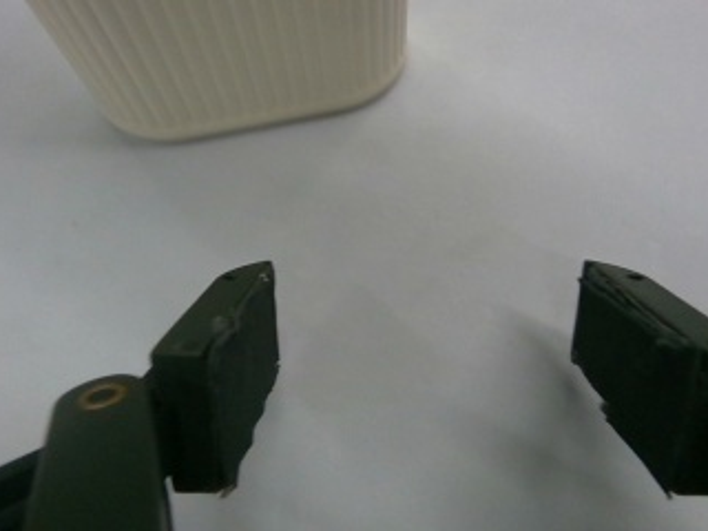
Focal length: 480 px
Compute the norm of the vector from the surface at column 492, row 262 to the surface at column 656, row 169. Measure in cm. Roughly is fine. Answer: ~6 cm
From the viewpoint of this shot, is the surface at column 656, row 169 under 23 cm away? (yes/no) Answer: Yes.
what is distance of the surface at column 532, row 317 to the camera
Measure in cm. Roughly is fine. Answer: That's 11 cm.
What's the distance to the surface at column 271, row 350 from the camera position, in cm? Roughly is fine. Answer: Estimated at 9 cm.
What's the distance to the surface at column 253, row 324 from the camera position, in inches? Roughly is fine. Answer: The camera is 3 in from the surface at column 253, row 324.
